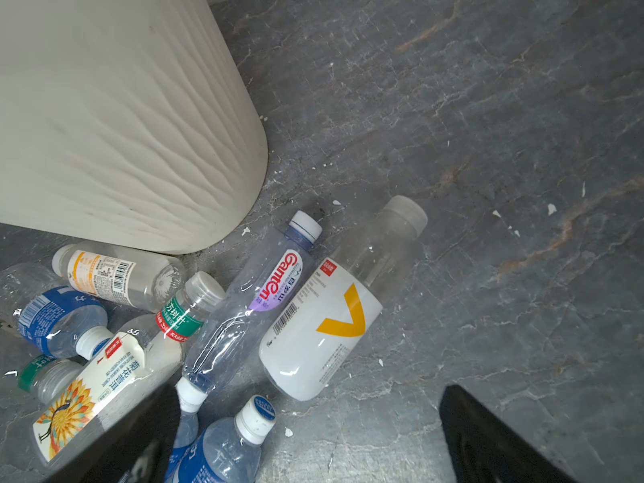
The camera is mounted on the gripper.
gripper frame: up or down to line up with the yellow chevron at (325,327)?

down

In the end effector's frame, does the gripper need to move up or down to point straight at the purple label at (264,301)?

down

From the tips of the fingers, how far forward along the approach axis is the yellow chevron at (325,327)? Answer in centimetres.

10

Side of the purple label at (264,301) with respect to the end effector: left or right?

left

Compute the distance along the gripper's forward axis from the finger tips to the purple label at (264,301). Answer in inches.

5

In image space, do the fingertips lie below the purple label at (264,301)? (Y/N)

Y

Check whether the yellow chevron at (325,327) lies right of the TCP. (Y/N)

Y

